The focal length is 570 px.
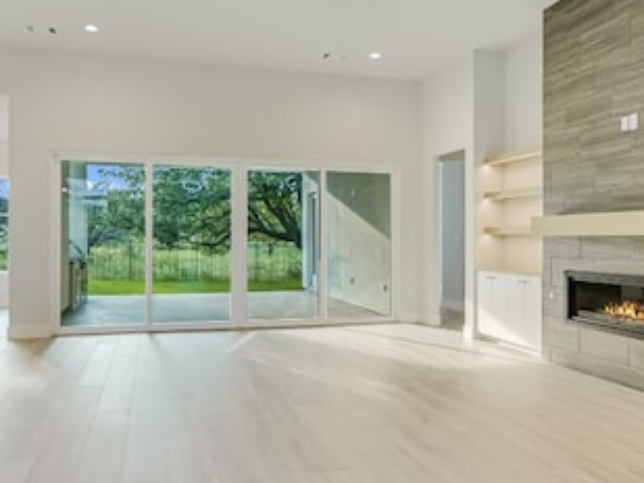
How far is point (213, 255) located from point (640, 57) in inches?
216

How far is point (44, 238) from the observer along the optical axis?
711cm

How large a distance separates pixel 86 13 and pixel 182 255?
318 centimetres

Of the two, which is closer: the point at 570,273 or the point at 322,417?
the point at 322,417

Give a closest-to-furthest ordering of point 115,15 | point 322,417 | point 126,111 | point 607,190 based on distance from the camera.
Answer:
point 322,417
point 607,190
point 115,15
point 126,111

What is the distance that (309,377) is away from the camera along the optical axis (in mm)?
5151

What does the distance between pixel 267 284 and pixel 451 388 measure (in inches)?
149

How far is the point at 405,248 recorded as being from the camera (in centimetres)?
831

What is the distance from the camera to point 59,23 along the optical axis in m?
6.12

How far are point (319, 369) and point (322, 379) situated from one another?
1.25 feet

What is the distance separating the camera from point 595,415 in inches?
159

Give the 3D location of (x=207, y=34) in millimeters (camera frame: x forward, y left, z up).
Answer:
(6425, 1289, 2365)

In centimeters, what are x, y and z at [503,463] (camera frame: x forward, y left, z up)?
(321, -101, -122)

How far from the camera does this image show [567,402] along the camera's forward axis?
4343mm

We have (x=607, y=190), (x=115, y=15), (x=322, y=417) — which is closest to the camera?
(x=322, y=417)

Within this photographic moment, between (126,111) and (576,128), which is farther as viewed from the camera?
(126,111)

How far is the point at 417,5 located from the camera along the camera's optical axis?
220 inches

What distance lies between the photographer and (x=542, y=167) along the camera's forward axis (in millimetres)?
5934

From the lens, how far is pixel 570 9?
539cm

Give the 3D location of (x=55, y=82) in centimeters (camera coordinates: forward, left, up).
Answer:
(712, 330, 200)

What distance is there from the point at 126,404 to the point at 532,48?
5659mm

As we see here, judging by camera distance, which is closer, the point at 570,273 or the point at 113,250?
the point at 570,273

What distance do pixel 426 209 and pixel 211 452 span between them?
554 centimetres
